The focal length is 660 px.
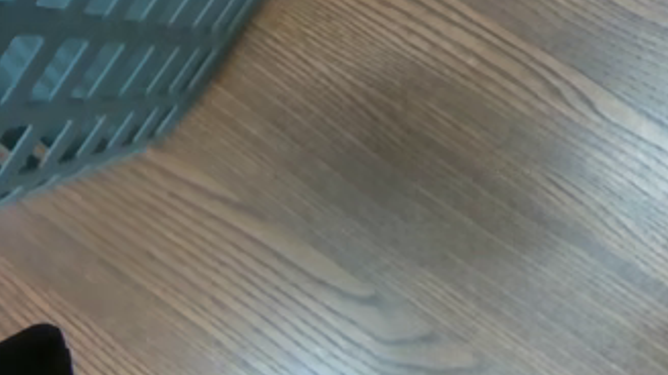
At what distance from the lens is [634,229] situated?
1.098 ft

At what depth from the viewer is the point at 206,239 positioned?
403 millimetres

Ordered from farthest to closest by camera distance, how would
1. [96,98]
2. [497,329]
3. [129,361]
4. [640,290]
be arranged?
[129,361] > [497,329] > [640,290] > [96,98]

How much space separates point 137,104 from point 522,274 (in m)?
0.214

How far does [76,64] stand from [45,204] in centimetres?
21.9

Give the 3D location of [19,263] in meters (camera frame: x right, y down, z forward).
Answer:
(-0.194, 0.046, 0.441)

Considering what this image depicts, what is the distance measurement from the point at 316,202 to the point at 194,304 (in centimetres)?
9.8

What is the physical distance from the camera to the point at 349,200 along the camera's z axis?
0.376 m

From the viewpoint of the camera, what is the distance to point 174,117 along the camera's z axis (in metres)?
0.386

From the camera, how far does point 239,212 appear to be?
396mm

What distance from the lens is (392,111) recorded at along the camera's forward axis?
0.363m

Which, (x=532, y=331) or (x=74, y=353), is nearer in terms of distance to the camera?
(x=532, y=331)

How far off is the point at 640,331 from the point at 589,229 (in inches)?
2.36

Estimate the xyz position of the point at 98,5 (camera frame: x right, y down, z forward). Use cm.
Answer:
(-8.0, -6.3, 23.1)

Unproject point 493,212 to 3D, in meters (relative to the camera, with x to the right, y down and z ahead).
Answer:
(0.087, 0.014, 0.354)

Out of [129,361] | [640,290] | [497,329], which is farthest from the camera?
[129,361]

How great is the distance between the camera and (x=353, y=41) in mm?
365

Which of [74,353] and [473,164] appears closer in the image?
[473,164]

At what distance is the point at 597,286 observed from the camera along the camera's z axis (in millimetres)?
344

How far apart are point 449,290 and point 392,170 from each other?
0.073 metres

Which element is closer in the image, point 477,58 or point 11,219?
point 477,58

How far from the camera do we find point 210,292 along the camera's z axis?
1.334 ft

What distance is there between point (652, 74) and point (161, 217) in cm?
28.9
